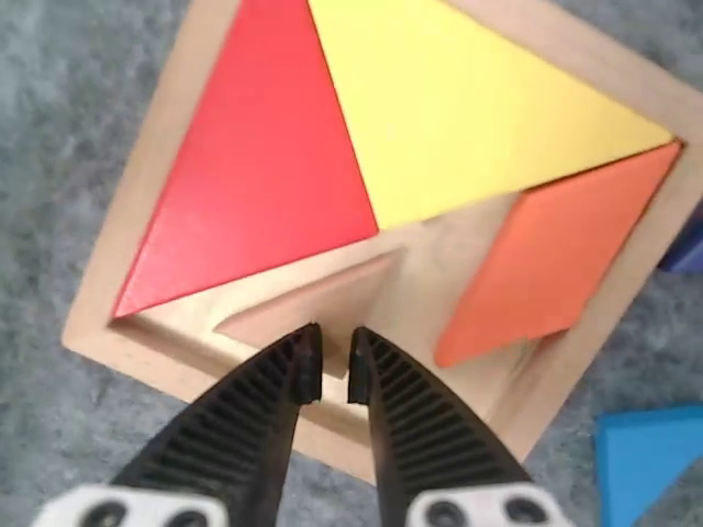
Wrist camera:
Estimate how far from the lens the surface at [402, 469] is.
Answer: 3.2 inches
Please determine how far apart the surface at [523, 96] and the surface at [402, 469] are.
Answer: 3.2 inches
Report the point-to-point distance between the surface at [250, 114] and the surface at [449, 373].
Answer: 3.3 inches
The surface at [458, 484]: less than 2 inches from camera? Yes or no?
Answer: no
